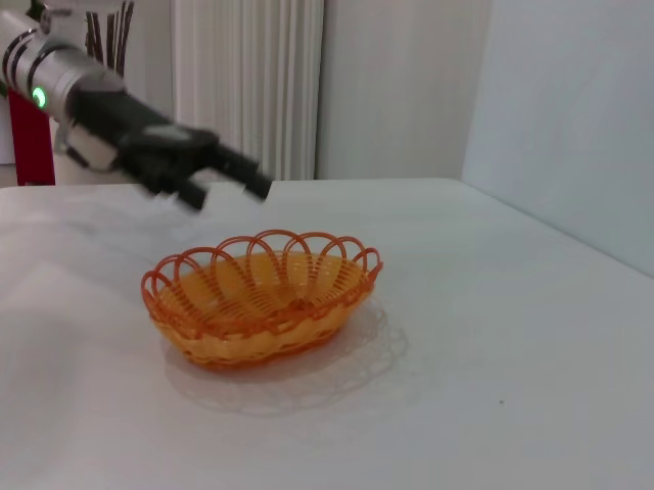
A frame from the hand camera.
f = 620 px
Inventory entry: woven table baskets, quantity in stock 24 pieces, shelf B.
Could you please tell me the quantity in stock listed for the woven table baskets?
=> 24 pieces
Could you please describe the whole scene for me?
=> An orange woven basket with a looped rim sits on a white surface. A blurry robot arm with a dark gripper and a small green light reaches in from the left. Pale walls and white vertical folds of what looks like a curtain are in the background.
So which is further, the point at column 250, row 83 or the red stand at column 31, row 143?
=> The red stand.
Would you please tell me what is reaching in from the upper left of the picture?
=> It is a robot arm with a dark gripper.
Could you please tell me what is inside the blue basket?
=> The basket is orange, not blue.
